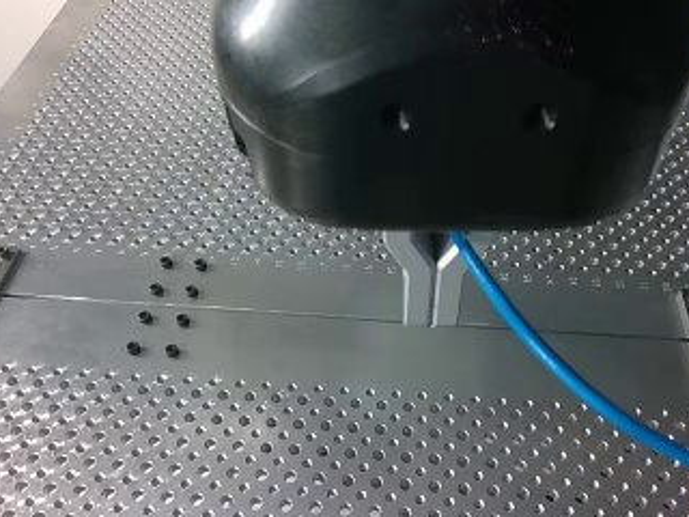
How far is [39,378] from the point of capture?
1.681 ft

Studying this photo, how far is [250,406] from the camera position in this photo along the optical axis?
49.0 centimetres

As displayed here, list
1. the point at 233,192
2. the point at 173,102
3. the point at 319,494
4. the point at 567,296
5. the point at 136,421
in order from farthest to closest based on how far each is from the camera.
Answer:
the point at 173,102
the point at 233,192
the point at 567,296
the point at 136,421
the point at 319,494

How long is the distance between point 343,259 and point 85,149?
0.31m

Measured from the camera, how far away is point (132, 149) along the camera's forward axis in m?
0.69

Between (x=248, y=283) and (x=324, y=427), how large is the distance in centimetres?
15.3

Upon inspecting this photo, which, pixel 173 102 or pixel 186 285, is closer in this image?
pixel 186 285

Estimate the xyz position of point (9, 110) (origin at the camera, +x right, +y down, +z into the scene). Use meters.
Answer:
(-0.363, -0.160, 0.743)

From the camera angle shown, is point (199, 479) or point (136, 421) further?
point (136, 421)

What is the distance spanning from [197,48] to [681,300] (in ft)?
2.03

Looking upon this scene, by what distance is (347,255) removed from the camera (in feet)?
1.94

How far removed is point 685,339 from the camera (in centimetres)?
52.2

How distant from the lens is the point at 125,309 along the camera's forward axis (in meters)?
0.56

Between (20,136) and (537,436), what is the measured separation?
595 millimetres

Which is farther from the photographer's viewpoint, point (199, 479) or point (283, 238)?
point (283, 238)

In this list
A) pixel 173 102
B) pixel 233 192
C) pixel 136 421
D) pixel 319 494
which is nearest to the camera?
pixel 319 494

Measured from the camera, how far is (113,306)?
0.56 m

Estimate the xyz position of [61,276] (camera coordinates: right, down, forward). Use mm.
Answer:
(-243, 16, 581)

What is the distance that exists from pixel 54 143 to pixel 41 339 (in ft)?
0.84

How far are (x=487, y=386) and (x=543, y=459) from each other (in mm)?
68

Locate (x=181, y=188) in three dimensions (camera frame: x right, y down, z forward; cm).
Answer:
(-15.8, -6.8, 65.4)

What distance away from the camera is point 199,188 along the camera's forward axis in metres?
0.65

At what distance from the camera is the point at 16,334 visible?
540mm
